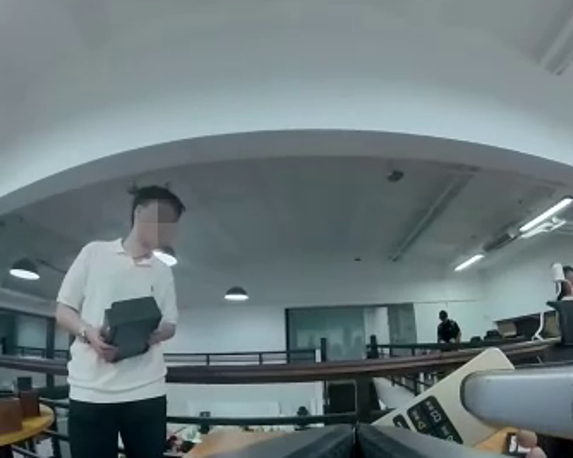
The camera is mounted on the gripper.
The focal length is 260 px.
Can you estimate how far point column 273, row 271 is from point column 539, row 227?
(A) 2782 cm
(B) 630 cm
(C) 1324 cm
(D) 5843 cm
B
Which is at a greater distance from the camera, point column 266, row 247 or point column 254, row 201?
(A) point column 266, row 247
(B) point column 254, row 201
A
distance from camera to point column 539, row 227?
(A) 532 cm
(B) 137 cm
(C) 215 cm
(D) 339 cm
D
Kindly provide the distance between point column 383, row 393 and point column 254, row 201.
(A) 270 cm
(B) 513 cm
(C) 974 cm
B
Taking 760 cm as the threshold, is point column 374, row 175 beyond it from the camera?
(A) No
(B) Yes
A
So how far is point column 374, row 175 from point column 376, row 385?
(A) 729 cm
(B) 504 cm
B
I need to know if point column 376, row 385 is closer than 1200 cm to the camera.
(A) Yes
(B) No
A
